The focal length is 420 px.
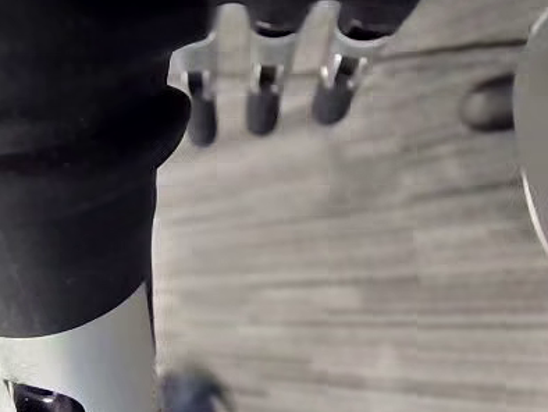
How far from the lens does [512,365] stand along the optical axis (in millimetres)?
555

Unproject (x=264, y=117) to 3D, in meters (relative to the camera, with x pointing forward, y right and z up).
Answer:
(0.185, -0.004, 0.040)

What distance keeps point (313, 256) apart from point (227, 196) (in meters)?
0.181

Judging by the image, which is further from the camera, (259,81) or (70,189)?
(259,81)

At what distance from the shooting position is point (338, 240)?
2.089 feet

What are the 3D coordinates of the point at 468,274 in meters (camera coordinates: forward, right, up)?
(0.554, 0.236, -0.083)

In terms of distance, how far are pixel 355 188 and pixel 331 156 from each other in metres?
0.057

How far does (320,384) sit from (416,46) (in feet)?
1.709

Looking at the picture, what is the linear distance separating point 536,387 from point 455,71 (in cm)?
38.6

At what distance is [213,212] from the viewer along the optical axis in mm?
749

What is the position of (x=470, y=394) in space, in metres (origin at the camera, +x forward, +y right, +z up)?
(0.586, 0.249, -0.240)

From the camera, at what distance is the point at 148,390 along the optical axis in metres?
0.070

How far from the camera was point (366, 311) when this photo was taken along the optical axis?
637 mm

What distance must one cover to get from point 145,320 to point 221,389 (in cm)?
82.1

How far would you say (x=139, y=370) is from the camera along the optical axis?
67mm

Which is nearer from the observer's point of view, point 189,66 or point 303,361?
point 189,66

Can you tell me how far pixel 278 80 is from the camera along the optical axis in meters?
0.159

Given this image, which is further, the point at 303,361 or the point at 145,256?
the point at 303,361

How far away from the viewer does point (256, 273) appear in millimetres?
725

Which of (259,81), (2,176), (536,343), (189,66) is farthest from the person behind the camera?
(536,343)

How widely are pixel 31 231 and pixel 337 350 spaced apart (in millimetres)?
674

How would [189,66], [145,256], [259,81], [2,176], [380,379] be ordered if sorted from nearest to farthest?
[2,176]
[145,256]
[259,81]
[189,66]
[380,379]

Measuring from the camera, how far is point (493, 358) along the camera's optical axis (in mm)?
564
